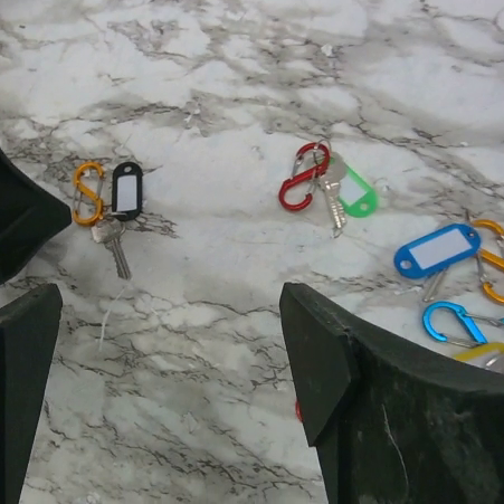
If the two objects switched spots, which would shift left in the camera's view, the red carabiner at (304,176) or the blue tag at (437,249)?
the blue tag

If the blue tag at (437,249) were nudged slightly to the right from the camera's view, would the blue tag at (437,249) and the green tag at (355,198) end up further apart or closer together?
further apart

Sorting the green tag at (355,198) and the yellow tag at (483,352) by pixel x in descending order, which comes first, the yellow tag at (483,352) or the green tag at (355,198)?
the yellow tag

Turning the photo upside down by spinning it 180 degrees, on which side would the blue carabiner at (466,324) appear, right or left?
left

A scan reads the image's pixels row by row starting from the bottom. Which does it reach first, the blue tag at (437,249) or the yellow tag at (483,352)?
the yellow tag

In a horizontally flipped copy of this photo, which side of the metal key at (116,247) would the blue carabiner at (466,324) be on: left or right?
left

